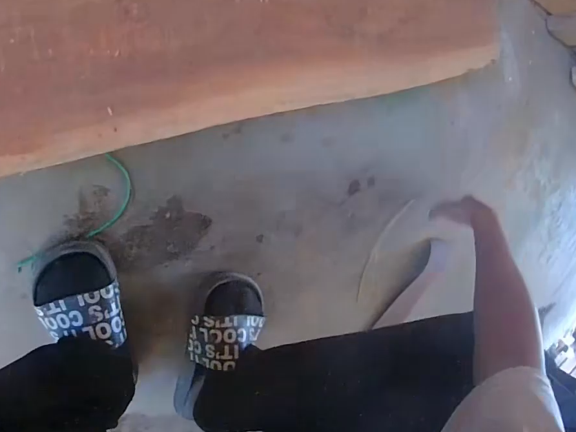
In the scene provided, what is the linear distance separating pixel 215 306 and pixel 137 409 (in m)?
0.327

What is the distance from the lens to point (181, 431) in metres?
0.726

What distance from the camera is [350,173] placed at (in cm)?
55.9

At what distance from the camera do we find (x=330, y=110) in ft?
1.516

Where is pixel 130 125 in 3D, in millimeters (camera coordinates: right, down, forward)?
(-131, -77, 312)

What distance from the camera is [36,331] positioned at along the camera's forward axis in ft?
1.444

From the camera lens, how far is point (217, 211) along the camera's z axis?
483 millimetres

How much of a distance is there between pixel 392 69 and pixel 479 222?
25.3cm

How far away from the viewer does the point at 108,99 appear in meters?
0.292

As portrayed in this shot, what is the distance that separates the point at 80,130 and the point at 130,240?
0.188 m

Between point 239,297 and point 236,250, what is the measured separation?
0.247 ft

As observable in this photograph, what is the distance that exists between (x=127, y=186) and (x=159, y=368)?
37.3cm

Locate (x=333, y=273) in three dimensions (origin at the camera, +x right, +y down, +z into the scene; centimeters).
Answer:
(7.6, 9.1, 64.1)

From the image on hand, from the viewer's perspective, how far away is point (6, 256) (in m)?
0.379

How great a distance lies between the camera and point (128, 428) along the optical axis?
65.9 centimetres

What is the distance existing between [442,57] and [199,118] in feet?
0.987

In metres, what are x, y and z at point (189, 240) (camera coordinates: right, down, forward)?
(-0.122, 0.031, 0.487)

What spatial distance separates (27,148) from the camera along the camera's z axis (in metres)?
0.276
